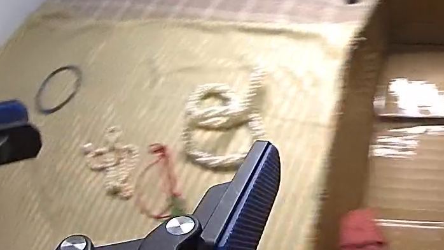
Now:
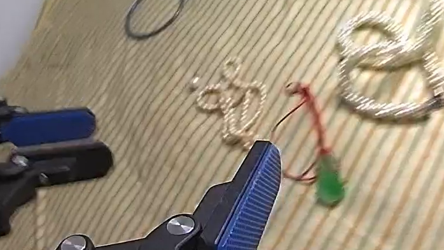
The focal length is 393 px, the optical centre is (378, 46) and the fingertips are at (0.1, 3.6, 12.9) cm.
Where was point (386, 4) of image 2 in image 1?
[226, 75]
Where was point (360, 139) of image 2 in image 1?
[201, 185]
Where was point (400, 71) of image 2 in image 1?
[233, 129]
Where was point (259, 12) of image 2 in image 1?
[134, 87]
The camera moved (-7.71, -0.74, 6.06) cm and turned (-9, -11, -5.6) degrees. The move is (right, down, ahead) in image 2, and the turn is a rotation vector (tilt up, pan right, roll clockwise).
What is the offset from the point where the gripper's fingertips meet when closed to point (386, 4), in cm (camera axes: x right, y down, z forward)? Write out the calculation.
Same point in image 1: (226, 75)
Lens distortion: too large to triangulate
Depth ≈ 29.9 cm
Right of the camera = (x - centre x) * depth / focal length = (386 - 378) * 29.9 / 393 = 0.6 cm
Down from the camera = (y - centre y) * depth / focal length = (4 - 46) * 29.9 / 393 = -3.2 cm
From the fingertips = (right, down, depth) - fingertips = (0.6, -3.2, 29.9) - (0.1, 3.6, 12.9) = (0.5, -6.8, 17.0) cm
Would closing now pinch that exact spot? no
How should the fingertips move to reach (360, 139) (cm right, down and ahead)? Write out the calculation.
Same point in image 1: (201, 185)
Lens distortion: too large to triangulate
Depth ≈ 23.8 cm
Right of the camera ≈ -1.1 cm
Down from the camera ≈ 5.8 cm
From the fingertips = (right, down, depth) - fingertips = (-1.1, 5.8, 23.8) - (0.1, 3.6, 12.9) = (-1.2, 2.2, 10.9) cm
Would closing now pinch that exact spot? no
